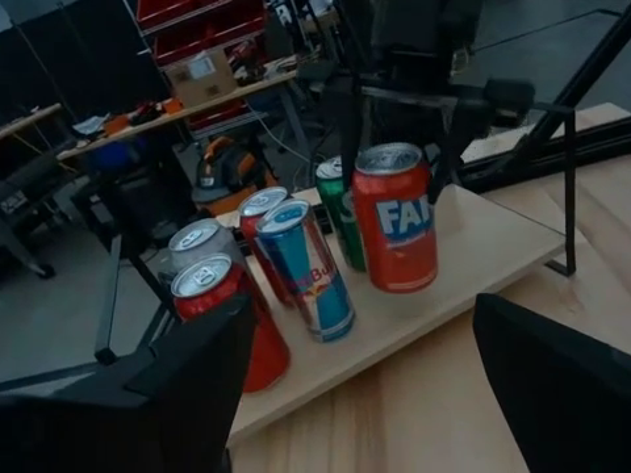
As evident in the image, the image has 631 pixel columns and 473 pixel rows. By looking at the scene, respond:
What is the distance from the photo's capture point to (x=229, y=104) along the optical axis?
283.1 centimetres

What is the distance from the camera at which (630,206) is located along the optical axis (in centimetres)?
49.3

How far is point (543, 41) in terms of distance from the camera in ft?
12.265

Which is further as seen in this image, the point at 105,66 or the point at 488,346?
the point at 105,66

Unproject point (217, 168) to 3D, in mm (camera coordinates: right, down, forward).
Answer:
(-504, -350, 2222)

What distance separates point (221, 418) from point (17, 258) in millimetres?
3889

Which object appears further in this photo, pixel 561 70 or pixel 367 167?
pixel 561 70

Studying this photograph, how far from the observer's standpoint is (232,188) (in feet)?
7.217

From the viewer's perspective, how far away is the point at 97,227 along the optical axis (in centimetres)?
299.8

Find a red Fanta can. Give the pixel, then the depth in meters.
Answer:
(396,225), 0.335 meters

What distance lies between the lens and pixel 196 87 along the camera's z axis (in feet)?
8.635

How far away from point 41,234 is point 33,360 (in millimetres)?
2034

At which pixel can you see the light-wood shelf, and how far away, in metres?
(493, 250), 0.445 metres

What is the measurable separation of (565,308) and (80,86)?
15.067ft

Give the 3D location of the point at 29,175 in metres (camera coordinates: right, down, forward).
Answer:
(-2.196, -0.470, 3.324)

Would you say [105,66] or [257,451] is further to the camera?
[105,66]

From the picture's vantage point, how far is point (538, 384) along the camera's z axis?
7.8 cm

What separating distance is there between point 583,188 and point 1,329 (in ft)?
11.187

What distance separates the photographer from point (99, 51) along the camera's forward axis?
12.831 ft
